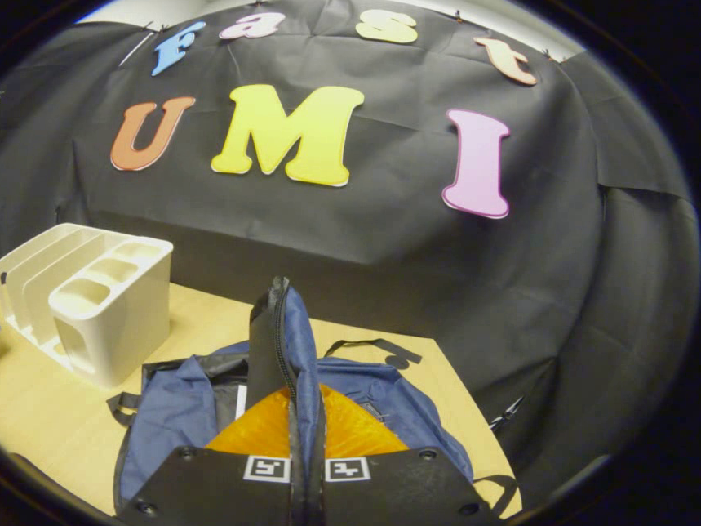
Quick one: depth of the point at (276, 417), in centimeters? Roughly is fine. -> Around 9 centimeters.
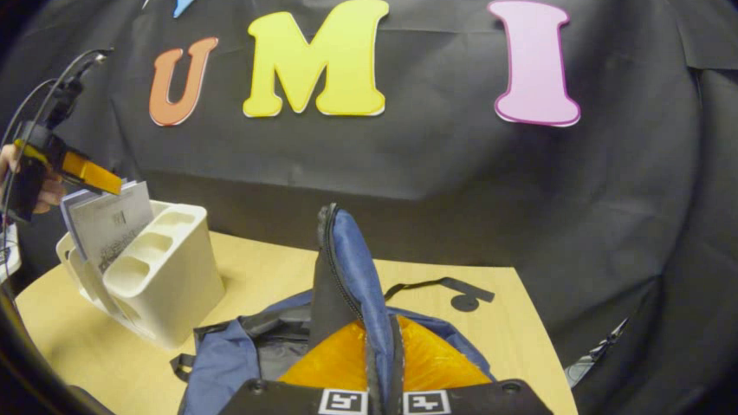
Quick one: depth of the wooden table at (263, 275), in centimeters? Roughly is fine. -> Around 57 centimeters.
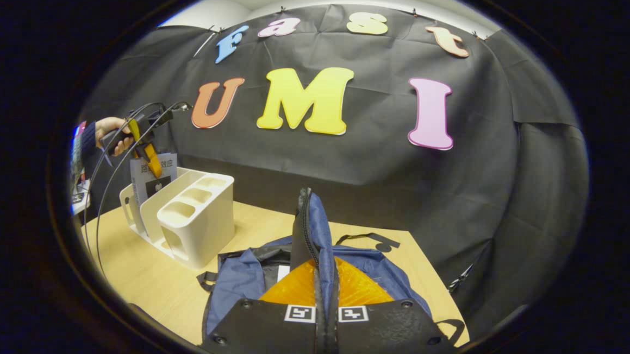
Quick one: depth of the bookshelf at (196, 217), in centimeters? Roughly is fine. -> Around 28 centimeters.
